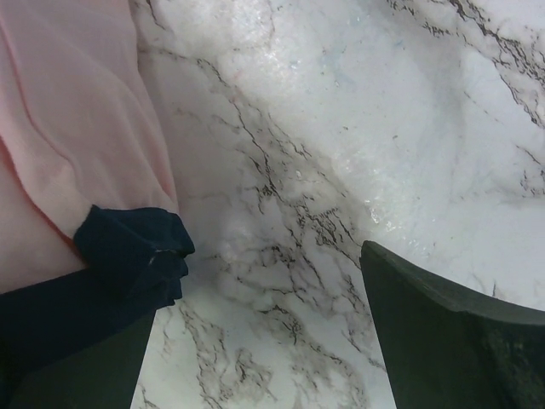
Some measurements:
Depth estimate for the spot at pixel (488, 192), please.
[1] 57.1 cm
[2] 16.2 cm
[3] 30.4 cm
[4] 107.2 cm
2
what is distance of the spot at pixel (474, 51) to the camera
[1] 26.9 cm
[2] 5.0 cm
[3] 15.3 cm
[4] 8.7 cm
3
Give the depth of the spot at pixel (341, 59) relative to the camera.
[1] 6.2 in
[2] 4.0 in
1
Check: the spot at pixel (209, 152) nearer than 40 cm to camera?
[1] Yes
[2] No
1
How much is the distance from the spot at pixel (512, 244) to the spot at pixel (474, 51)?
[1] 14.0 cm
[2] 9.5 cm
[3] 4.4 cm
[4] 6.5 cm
2
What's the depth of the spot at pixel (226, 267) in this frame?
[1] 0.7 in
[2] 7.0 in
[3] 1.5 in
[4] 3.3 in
2
